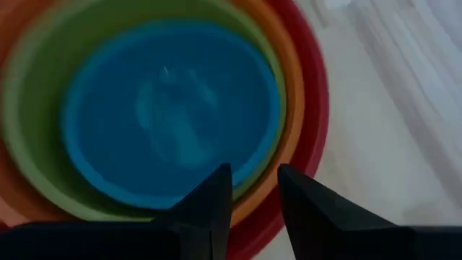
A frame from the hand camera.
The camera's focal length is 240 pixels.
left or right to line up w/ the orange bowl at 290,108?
Right.
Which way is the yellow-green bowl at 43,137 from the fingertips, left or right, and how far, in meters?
0.137 meters left.
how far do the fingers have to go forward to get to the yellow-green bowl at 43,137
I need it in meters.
Approximately 0.048 meters.
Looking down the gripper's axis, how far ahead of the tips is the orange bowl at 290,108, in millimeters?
Approximately 70 millimeters.
